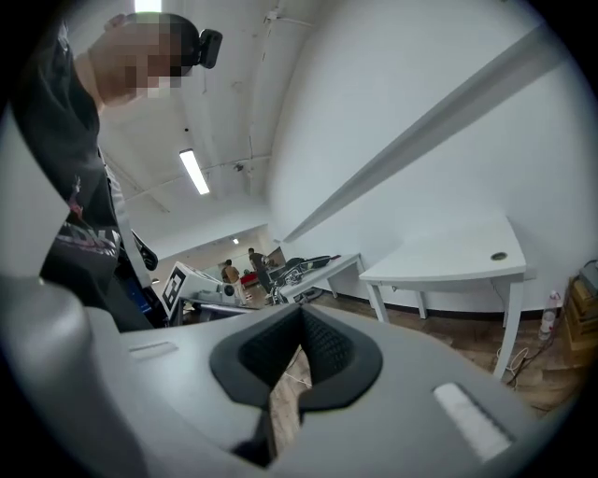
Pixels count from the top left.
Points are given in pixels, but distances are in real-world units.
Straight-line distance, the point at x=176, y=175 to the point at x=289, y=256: 3.3 meters.
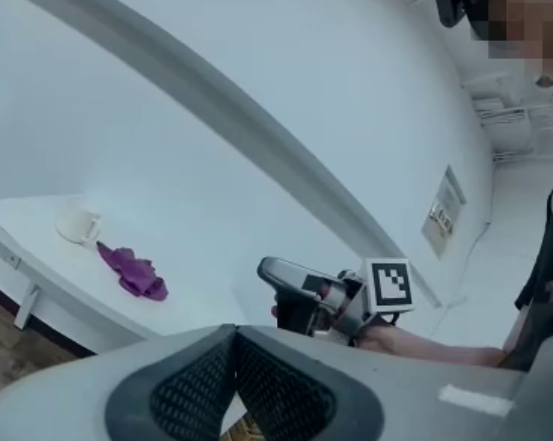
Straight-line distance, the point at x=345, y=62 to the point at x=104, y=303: 1.3 meters.
